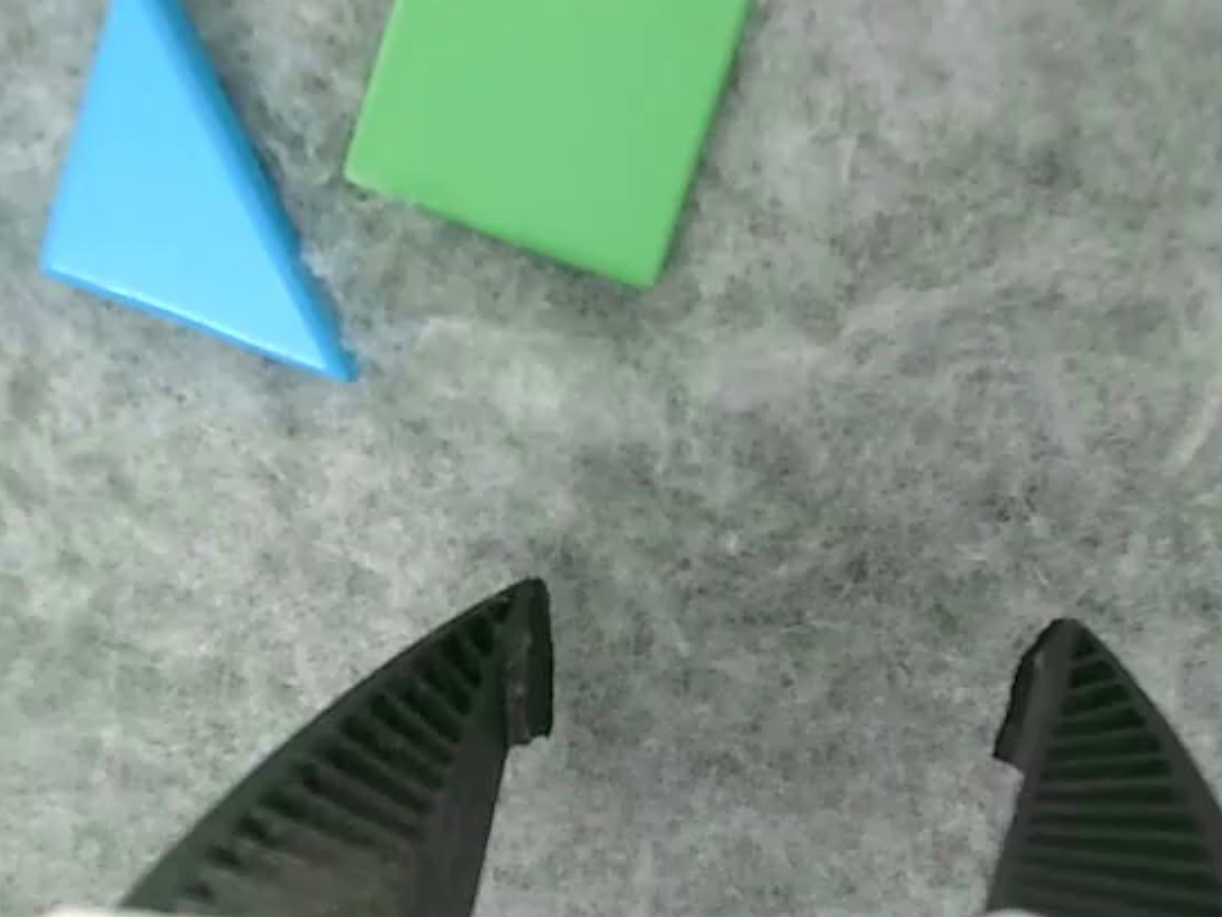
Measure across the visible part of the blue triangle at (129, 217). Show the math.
True size ~ 2.5 cm
Edges: (41, 259), (258, 158)
Size in the image = sqrt((258 - 41)**2 + (259 - 158)**2) = 239 px
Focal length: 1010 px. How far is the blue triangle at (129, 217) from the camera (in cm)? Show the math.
Depth = focal length * true size / size in the image = 1010 * 2.5 / 239 = 10.6 cm
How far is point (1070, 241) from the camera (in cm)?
12.5
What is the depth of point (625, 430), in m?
0.12
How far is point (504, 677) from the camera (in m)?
0.11
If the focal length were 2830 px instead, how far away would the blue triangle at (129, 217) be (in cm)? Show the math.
Depth = focal length * true size / size in the image = 2830 * 2.5 / 239 = 29.6 cm
